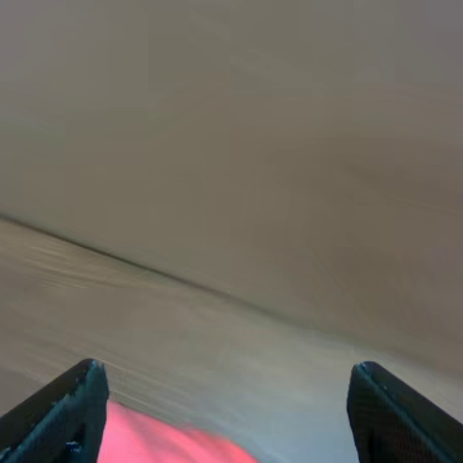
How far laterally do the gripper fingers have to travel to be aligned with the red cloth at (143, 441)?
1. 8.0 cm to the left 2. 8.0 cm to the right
1.

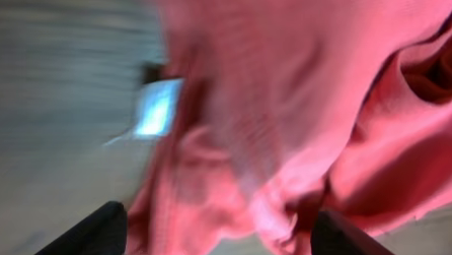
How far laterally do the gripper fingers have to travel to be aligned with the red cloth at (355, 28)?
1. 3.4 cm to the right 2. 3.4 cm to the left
1.

